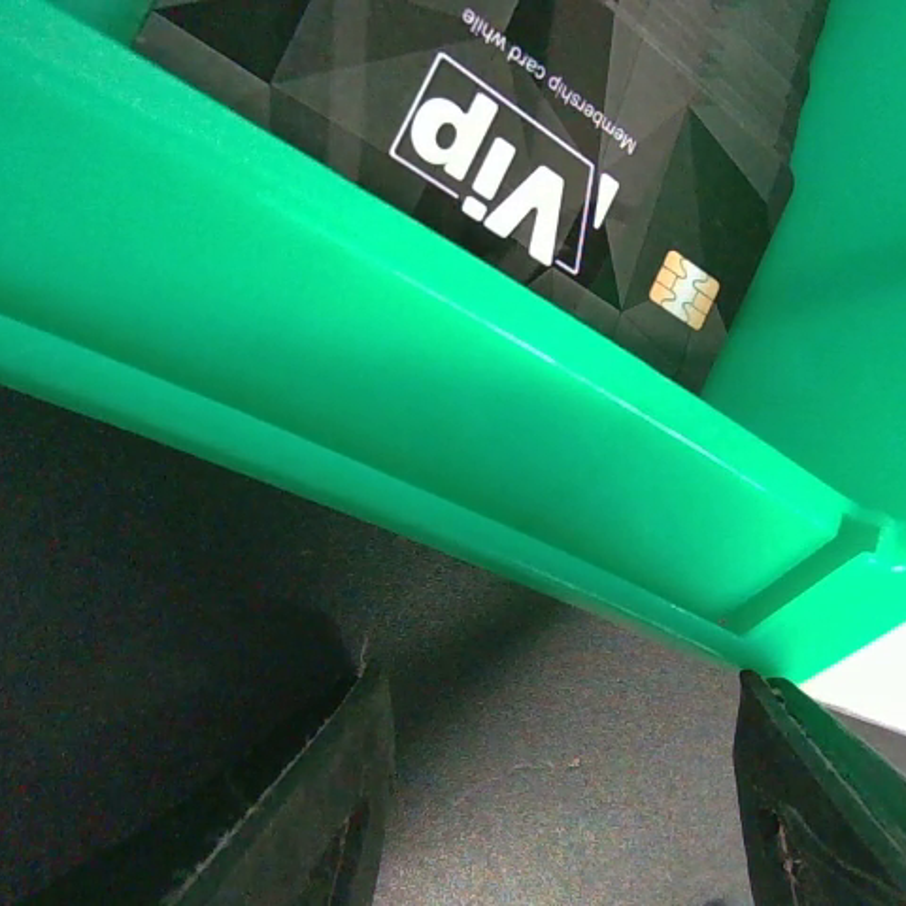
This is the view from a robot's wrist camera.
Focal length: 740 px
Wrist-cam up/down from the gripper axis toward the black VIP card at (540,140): up
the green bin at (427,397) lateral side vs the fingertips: left
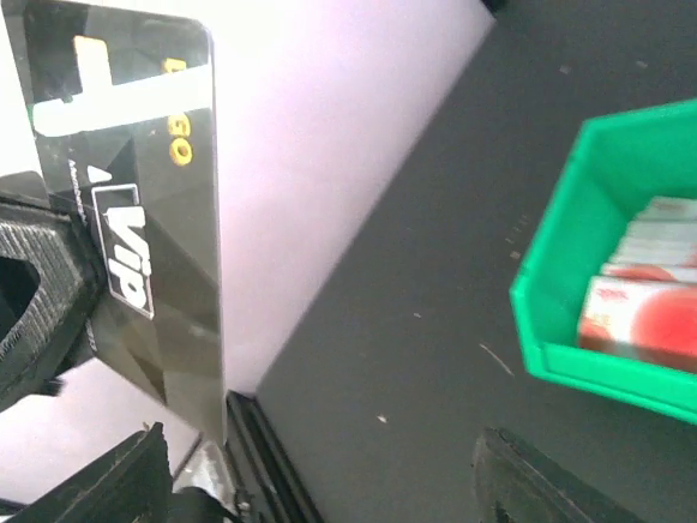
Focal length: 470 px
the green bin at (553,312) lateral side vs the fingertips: right
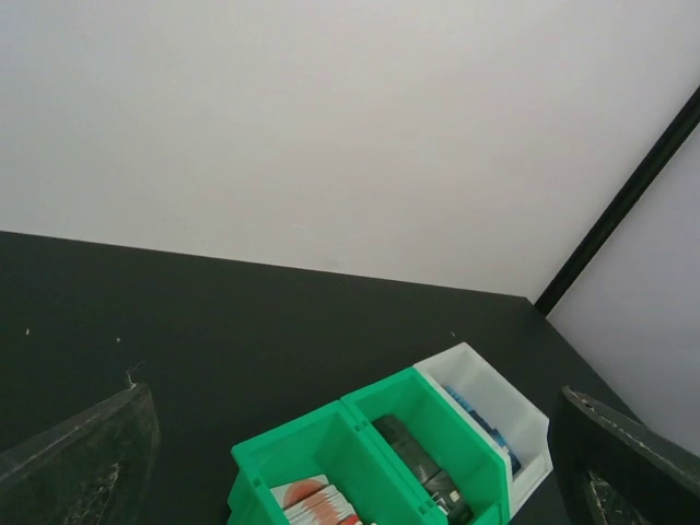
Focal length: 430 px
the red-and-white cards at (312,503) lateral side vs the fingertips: left
